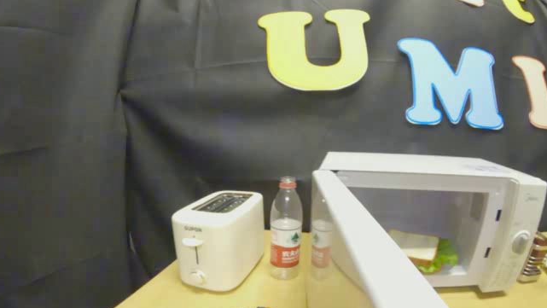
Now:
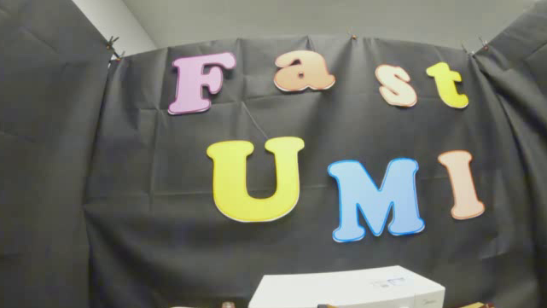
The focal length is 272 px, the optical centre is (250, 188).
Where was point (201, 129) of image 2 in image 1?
[250, 5]
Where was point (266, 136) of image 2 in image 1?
[325, 8]
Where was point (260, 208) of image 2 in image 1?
[323, 76]
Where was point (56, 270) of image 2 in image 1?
[87, 161]
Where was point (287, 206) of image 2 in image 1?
[354, 75]
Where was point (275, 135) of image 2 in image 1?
[335, 7]
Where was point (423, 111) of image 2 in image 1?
[491, 14]
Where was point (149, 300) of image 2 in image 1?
[192, 187]
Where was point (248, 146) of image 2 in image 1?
[306, 16]
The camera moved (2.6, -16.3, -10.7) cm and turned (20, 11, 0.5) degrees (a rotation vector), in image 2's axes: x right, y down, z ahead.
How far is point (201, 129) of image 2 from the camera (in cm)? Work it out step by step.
In image 1: (250, 5)
Lens distortion: too large to triangulate
Depth by eye ≈ 104.2 cm
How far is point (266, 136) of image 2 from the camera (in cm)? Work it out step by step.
In image 1: (325, 8)
Lens distortion: too large to triangulate
Depth by eye ≈ 101.6 cm
